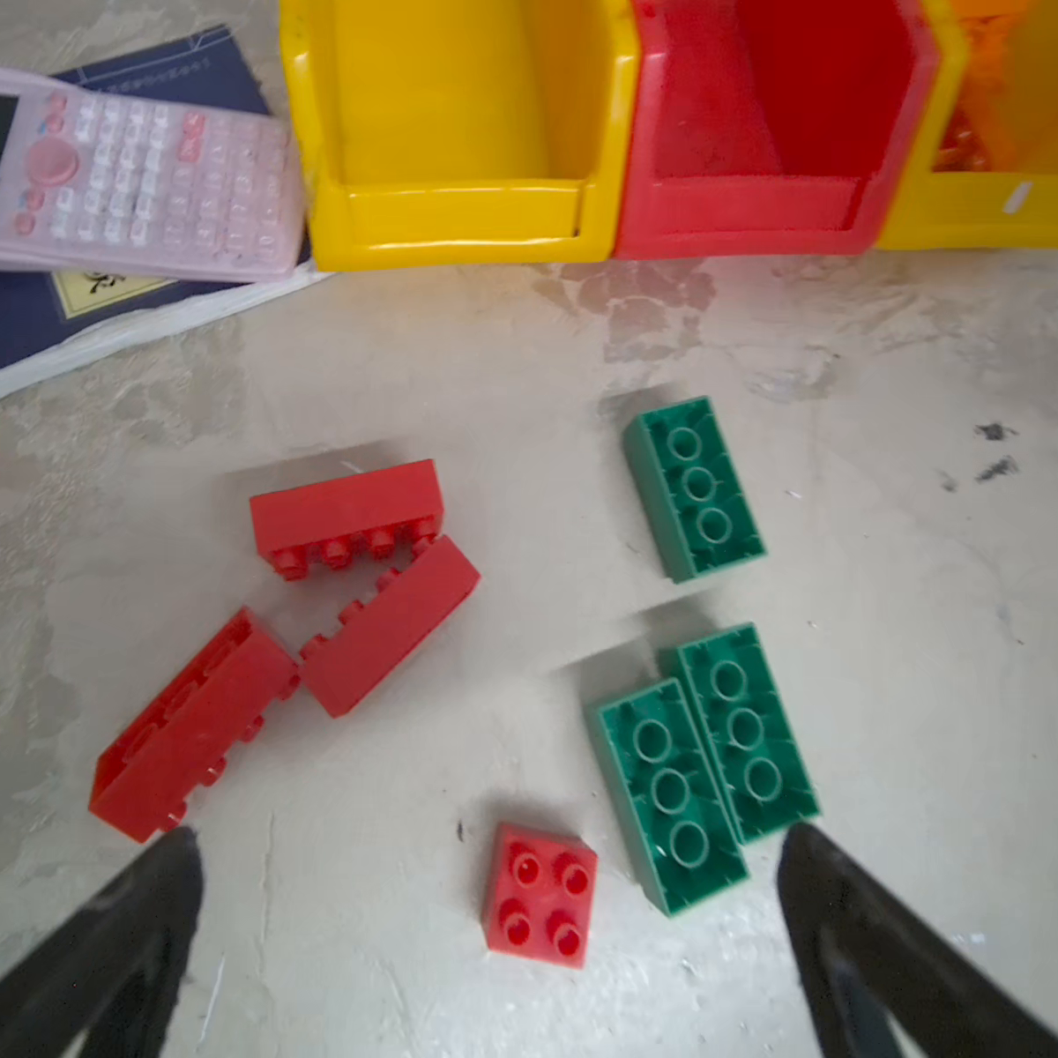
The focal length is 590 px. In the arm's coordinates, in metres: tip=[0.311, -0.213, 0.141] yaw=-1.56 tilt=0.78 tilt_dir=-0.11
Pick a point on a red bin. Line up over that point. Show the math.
Red bin: at (782, 90)
Going straight down, the gripper lands at: (440, 776)
Error right in the image ≈ 0.163 m
Error up in the image ≈ 0.293 m
Image right, in the arm's axes = (cos(yaw), sin(yaw)) = (cos(-1.56), sin(-1.56)) = (0.011, -1.000)
Image up, in the arm's axes = (-sin(yaw), cos(yaw)) = (1.000, 0.011)
Move = error right × image right + error up × image up = 0.163 × (0.011, -1.000) + 0.293 × (1.000, 0.011) = (0.295, -0.160) m
Goal = tip + move = (0.311, -0.213) + (0.295, -0.160) = (0.606, -0.373) m
Length of the move = √(0.295² + (-0.160)²) = 0.336 m
Already lined up (within 0.02 m)? 0.336 ≥ 0.02, so no
